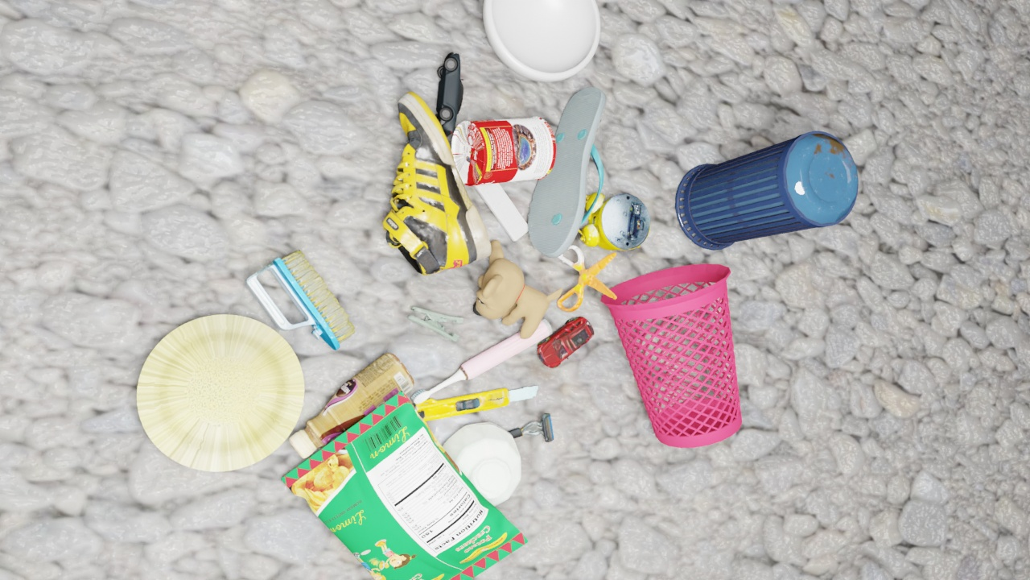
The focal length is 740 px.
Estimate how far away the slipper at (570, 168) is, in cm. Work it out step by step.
Edge pixels: (590, 86), (544, 255)
Real size parallel to the image plane ≈ 25.1 cm
Size in the image = sqrt((590 - 544)^2 + (255 - 86)^2) = 175 px
Distance from the camera = focal length * real size / size in the image = 740 * 25.1 / 175 = 106.1 cm
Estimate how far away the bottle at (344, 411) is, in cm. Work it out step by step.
Edge pixels: (294, 449), (406, 367)
Real size parallel to the image plane ≈ 17.6 cm
Size in the image = sqrt((406 - 294)^2 + (449 - 367)^2) = 139 px
Distance from the camera = focal length * real size / size in the image = 740 * 17.6 / 139 = 93.7 cm
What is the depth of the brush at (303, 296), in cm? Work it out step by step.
Edge pixels: (270, 262), (336, 350)
Real size parallel to the image plane ≈ 13.7 cm
Size in the image = sqrt((336 - 270)^2 + (350 - 262)^2) = 110 px
Distance from the camera = focal length * real size / size in the image = 740 * 13.7 / 110 = 92.2 cm
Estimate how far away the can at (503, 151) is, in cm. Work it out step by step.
Edge pixels: (452, 154), (555, 148)
Real size parallel to the image plane ≈ 14.1 cm
Size in the image = sqrt((555 - 452)^2 + (154 - 148)^2) = 103 px
Distance from the camera = focal length * real size / size in the image = 740 * 14.1 / 103 = 101.3 cm
